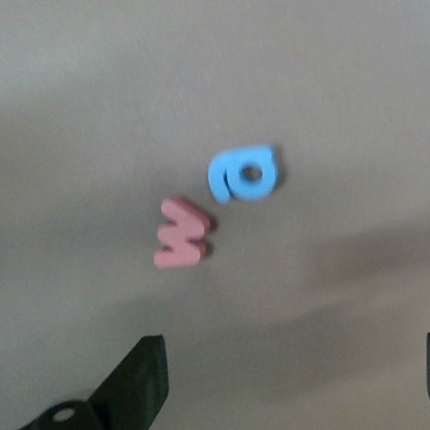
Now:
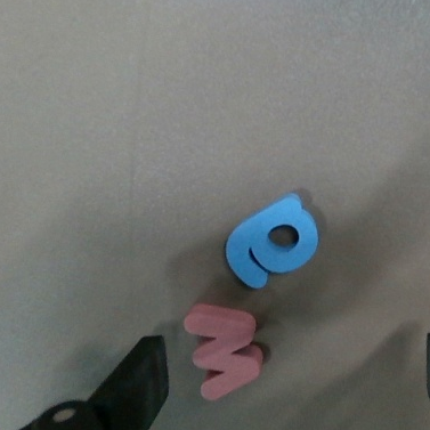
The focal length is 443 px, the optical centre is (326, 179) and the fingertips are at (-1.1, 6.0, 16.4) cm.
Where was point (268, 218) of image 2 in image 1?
[244, 156]
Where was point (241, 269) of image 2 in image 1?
[214, 185]
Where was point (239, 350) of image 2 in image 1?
[192, 241]
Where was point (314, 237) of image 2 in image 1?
[273, 182]
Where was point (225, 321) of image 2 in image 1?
[188, 215]
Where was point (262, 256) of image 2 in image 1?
[232, 181]
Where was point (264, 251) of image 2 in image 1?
[234, 179]
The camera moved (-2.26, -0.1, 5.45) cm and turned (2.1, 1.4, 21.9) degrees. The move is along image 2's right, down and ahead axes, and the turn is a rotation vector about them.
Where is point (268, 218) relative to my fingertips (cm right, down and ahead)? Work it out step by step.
In image 1: (244, 156)
Lens distortion: small
With the camera's turn undone = (244, 156) rotated by (-2.1, -1.4, -21.9) degrees = (233, 206)
Shift in x = 233 - 268 = -35 px
Pixels from centre = 233 - 326 = -93 px
Depth = (focal length · move right - pixels from centre · move ahead) / shift = (443 · (-2.26) - (-93) · 5.45) / (-35) = (-1001.18 - (-506.85)) / (-35) = -494.33 / (-35) = 14.1 cm
Right of the camera = (x - centre x) · depth / focal length = (268 - 326) · 14.1 / 443 = -1.8 cm
Down from the camera = (y - centre y) · depth / focal length = (218 - 179) · 14.1 / 443 = 1.2 cm
Offset = (right, down, depth) - fingertips = (-1.8, 1.2, 14.1) - (-1.1, 6.0, 16.4) = (-0.7, -4.8, -2.3) cm
Would the fingertips close on that exact spot? no
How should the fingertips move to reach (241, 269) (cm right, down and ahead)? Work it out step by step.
In image 1: (214, 185)
Lens distortion: small
With the camera's turn undone = (214, 185) rotated by (-2.1, -1.4, -21.9) degrees = (216, 245)
Shift in x = 216 - 241 = -25 px
Pixels from centre = 216 - 326 = -110 px
Depth = (focal length · move right - pixels from centre · move ahead) / shift = (443 · (-2.26) - (-110) · 5.45) / (-25) = (-1001.18 - (-599.5)) / (-25) = -401.68 / (-25) = 16.1 cm
Right of the camera = (x - centre x) · depth / focal length = (241 - 326) · 16.1 / 443 = -3.1 cm
Down from the camera = (y - centre y) · depth / focal length = (269 - 179) · 16.1 / 443 = 3.3 cm
Offset = (right, down, depth) - fingertips = (-3.1, 3.3, 16.1) - (-1.1, 6.0, 16.4) = (-2.0, -2.7, -0.3) cm
Would the fingertips close on that exact spot? no
